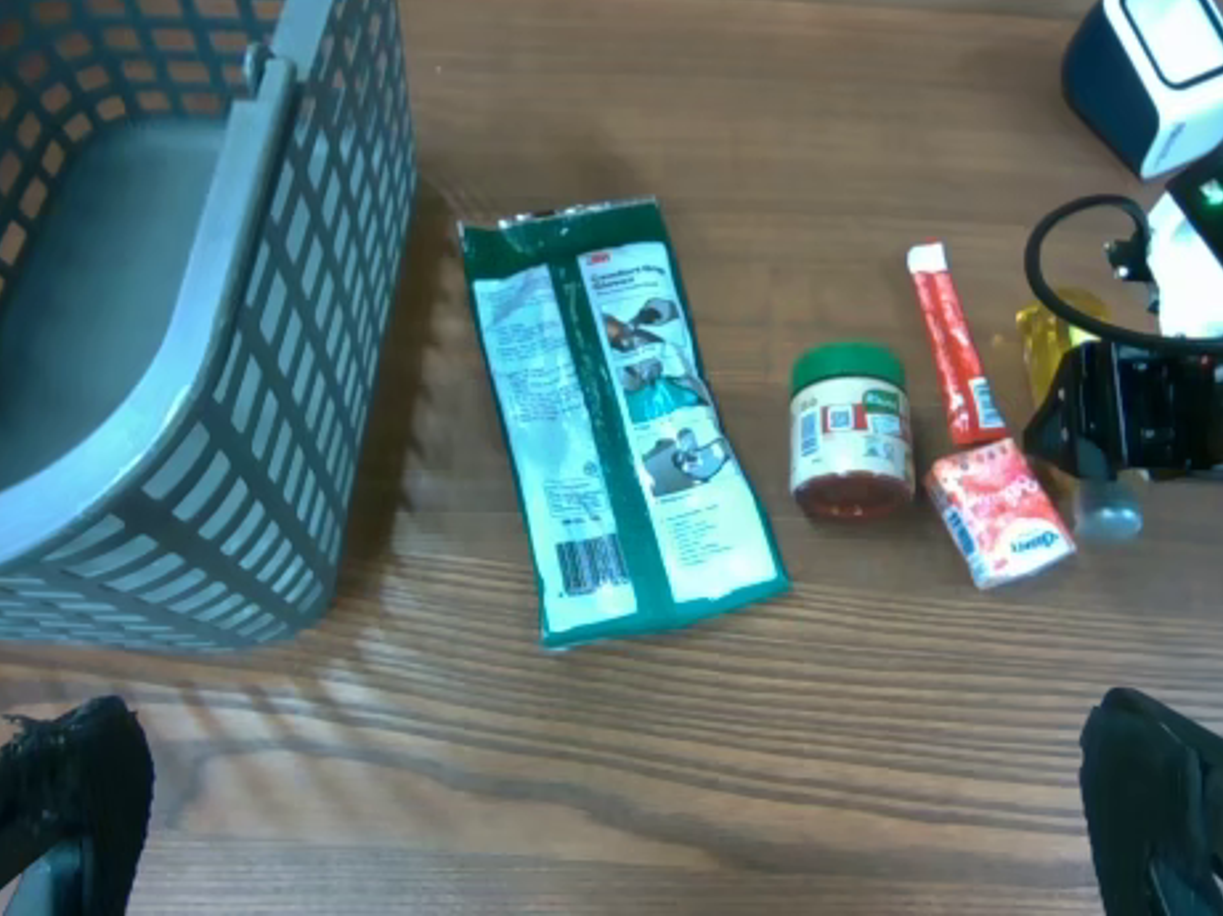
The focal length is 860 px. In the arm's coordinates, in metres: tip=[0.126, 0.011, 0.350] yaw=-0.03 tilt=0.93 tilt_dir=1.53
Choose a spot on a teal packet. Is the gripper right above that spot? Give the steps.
Teal packet: pixel (643, 513)
Going straight down, the gripper lands at: (614, 849)
Gap right in the image ~ 0.013 m
Gap up in the image ~ 0.172 m
Image right, in the arm's axes = (cos(yaw), sin(yaw)) = (cos(-0.03), sin(-0.03)) = (1.000, -0.030)
Image up, in the arm's axes = (-sin(yaw), cos(yaw)) = (0.030, 1.000)
Move = gap right * image right + gap up * image up = 0.013 * (1.000, -0.030) + 0.172 * (0.030, 1.000) = (0.018, 0.172) m
New position = tip + move = (0.126, 0.011) + (0.018, 0.172) = (0.144, 0.183) m
Distance to move = sqrt(0.018**2 + 0.172**2) = 0.173 m
Lined up (within 0.02 m)? 0.173 >= 0.02, so no
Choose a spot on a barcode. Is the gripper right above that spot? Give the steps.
Barcode: pixel (590, 558)
Going straight down, the gripper lands at: (614, 849)
Gap right in the image ~ -0.016 m
Gap up in the image ~ 0.145 m
Image right, in the arm's axes = (cos(yaw), sin(yaw)) = (cos(-0.03), sin(-0.03)) = (1.000, -0.030)
Image up, in the arm's axes = (-sin(yaw), cos(yaw)) = (0.030, 1.000)
Move = gap right * image right + gap up * image up = -0.016 * (1.000, -0.030) + 0.145 * (0.030, 1.000) = (-0.012, 0.145) m
New position = tip + move = (0.126, 0.011) + (-0.012, 0.145) = (0.114, 0.156) m
Distance to move = sqrt((-0.012)**2 + 0.145**2) = 0.145 m
Lined up (within 0.02 m)? 0.145 >= 0.02, so no
